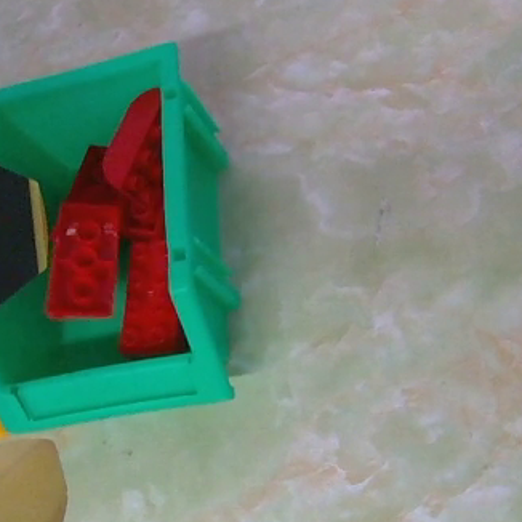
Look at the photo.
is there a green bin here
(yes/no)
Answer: Yes
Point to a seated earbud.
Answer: Not visible
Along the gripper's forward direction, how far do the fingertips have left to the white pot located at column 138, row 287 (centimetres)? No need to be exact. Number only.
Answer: White pot not found
